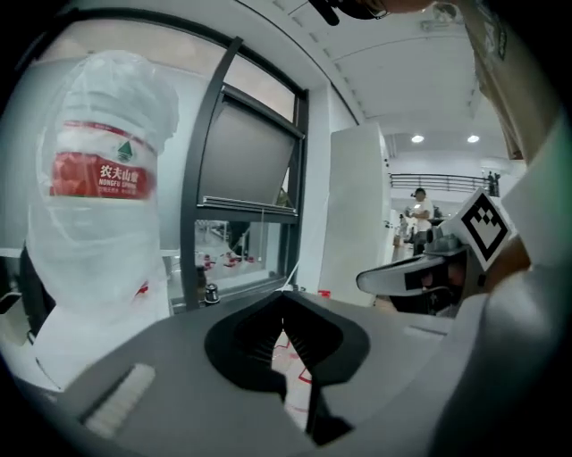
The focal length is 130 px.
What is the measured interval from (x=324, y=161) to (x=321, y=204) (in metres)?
0.40

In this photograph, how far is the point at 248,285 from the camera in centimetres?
111.5

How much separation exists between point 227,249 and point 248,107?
114.4 cm

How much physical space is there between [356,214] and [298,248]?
0.61 m

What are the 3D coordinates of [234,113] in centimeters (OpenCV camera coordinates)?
(-34.4, -80.5, 76.7)

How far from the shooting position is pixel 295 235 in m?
1.29

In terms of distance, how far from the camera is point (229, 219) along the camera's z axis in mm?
804

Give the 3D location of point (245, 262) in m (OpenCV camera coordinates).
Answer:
(-0.356, 0.353, 1.232)

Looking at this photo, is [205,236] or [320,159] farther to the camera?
[320,159]

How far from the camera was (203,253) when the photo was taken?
92.8 cm

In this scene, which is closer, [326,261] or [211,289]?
[211,289]

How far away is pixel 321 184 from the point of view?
112.2 centimetres

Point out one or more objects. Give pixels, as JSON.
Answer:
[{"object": "bottle", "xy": [104, 196]}]

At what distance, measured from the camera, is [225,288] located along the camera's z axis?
3.233ft

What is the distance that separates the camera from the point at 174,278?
712 mm

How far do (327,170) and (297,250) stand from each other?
0.79 metres

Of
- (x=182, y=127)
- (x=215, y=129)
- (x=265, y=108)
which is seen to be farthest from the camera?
(x=265, y=108)

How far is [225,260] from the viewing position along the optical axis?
3.562 feet
